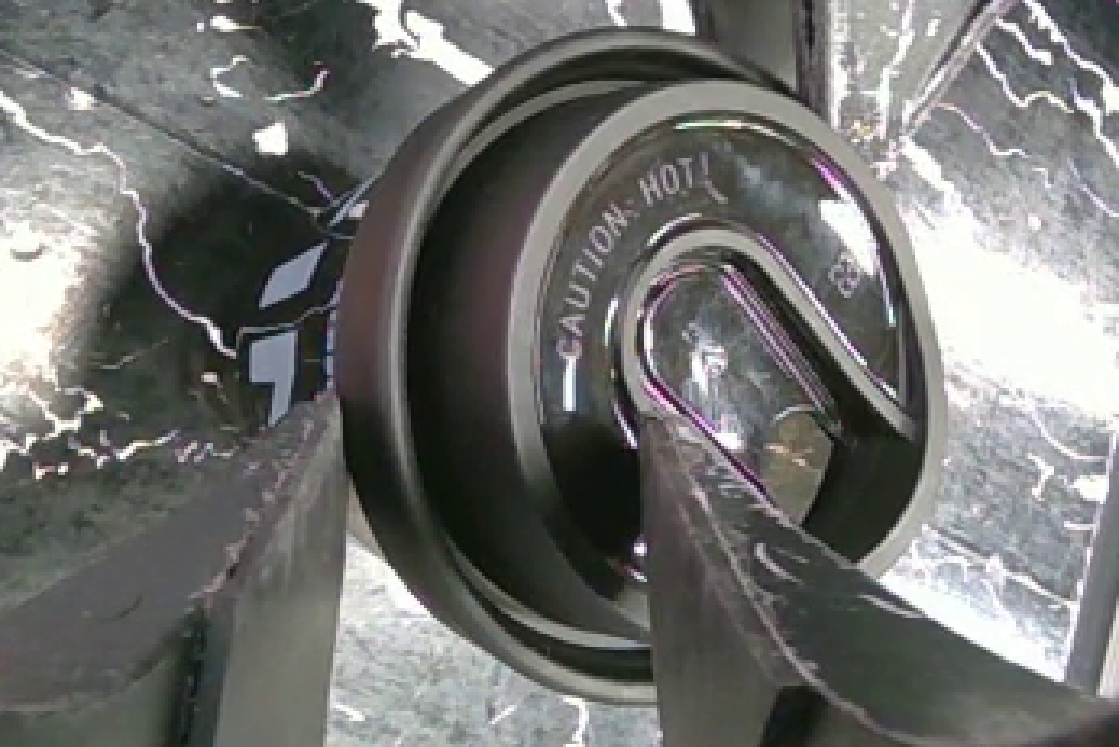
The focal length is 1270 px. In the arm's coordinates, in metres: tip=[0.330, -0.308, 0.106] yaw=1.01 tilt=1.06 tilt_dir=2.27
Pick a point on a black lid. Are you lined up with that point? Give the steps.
Black lid: pixel (528, 292)
Going straight down, the gripper lands at: (499, 446)
Error right in the image ≈ -0.003 m
Error up in the image ≈ 0.017 m
Image right, in the arm's axes = (cos(yaw), sin(yaw)) = (cos(1.01), sin(1.01)) = (0.532, 0.847)
Image up, in the arm's axes = (-sin(yaw), cos(yaw)) = (-0.847, 0.532)
Move = error right * image right + error up * image up = -0.003 * (0.532, 0.847) + 0.017 * (-0.847, 0.532) = (-0.016, 0.007) m
Goal = tip + move = (0.330, -0.308) + (-0.016, 0.007) = (0.314, -0.301) m
Length of the move = sqrt((-0.016)^2 + 0.007^2) = 0.017 m
Lined up (within 0.02 m)? 0.017 < 0.02, so yes
